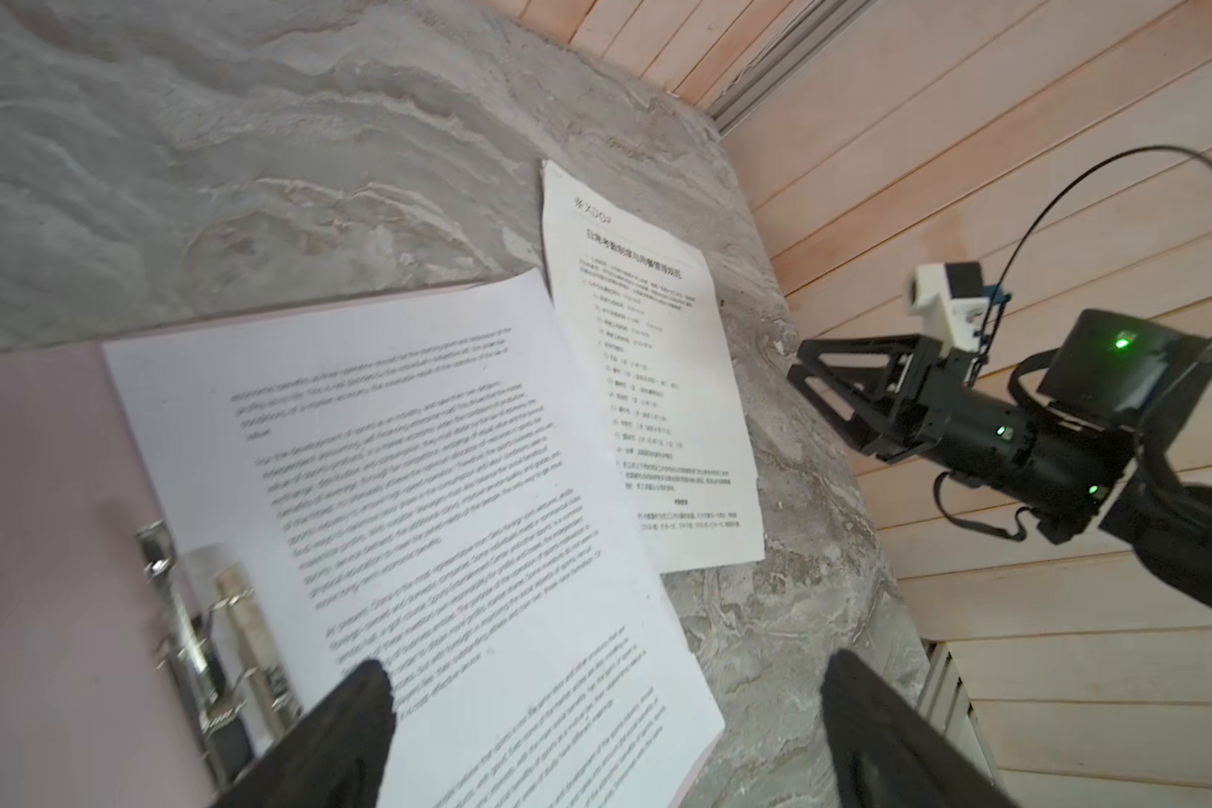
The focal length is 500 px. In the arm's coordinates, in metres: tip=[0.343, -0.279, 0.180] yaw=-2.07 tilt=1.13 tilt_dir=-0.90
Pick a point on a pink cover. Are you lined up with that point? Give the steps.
Pink cover: at (31, 500)
Spot straight below the gripper: (341, 696)
Error right in the image ≈ -0.110 m
Error up in the image ≈ 0.053 m
Image right, in the arm's axes = (cos(yaw), sin(yaw)) = (cos(-2.07), sin(-2.07)) = (-0.479, -0.878)
Image up, in the arm's axes = (-sin(yaw), cos(yaw)) = (0.878, -0.479)
Move = error right * image right + error up * image up = -0.110 * (-0.479, -0.878) + 0.053 * (0.878, -0.479) = (0.099, 0.071) m
Goal = tip + move = (0.343, -0.279) + (0.099, 0.071) = (0.442, -0.208) m
Length of the move = sqrt(0.099^2 + 0.071^2) = 0.122 m
Lined up (within 0.02 m)? 0.122 >= 0.02, so no
